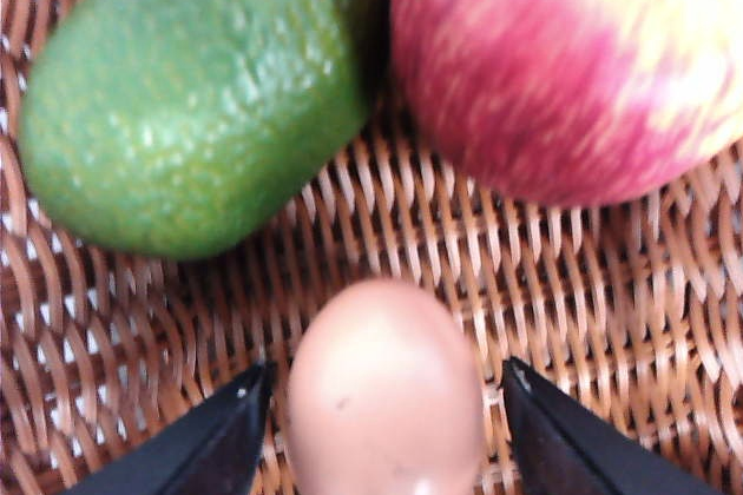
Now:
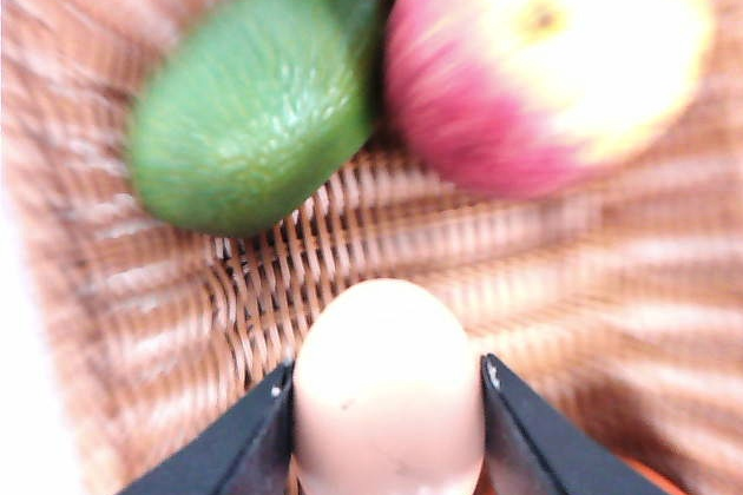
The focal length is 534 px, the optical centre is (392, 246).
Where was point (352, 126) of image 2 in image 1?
[340, 105]
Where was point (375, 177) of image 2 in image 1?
[377, 174]
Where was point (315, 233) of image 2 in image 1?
[300, 247]
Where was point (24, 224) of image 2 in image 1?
out of view
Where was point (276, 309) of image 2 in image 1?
[250, 347]
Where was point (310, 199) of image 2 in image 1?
[291, 204]
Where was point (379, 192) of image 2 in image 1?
[382, 193]
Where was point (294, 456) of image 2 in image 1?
on the gripper
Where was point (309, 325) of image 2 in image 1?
[292, 369]
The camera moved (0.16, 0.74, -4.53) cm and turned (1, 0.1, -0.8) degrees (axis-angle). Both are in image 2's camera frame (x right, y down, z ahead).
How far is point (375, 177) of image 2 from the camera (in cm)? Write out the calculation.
In image 1: (377, 174)
Lens distortion: small
Without the rotation = (377, 174) rotated by (-1, -0.1, 0.8) degrees = (377, 183)
Disparity in y = 183 - 177 = 6 px, too small to triangulate
Depth ~ 18.8 cm
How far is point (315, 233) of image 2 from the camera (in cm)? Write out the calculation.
In image 1: (300, 247)
Lens distortion: small
Without the rotation = (300, 247) rotated by (-1, -0.1, 0.8) degrees = (299, 255)
Disparity in y = 255 - 233 = 22 px
Pixels from centre = 255 - 246 = 9 px
Depth = (focal length * move down - pixels from centre * move ahead) / disparity = (534 * 0.74 - 9 * (-4.53)) / 22 = (395.16 - (-40.77)) / 22 = 435.93 / 22 = 19.8 cm
